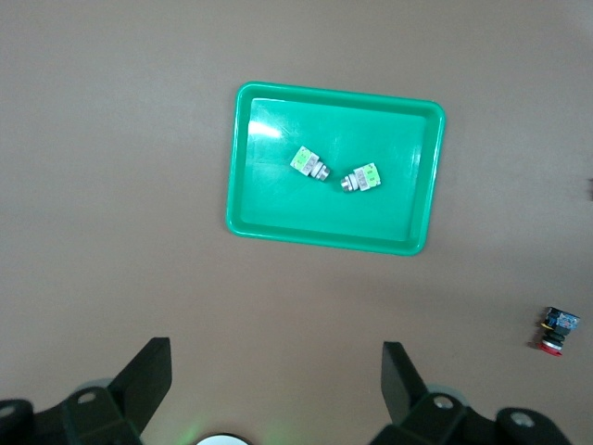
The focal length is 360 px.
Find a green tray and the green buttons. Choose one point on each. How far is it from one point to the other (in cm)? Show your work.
Green tray: at (269, 185), depth ~ 62.0 cm
Green buttons: at (309, 163), depth ~ 58.5 cm
Offset in the image plane ~ 7.5 cm
Depth offset = 62.0 - 58.5 = 3.5 cm
Straight-line distance = sqrt(offset in the image plane**2 + depth offset**2) = sqrt(7.5**2 + 3.5**2) = 8.3 cm
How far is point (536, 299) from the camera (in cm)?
63.8
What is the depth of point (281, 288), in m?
0.648
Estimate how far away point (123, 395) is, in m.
0.114
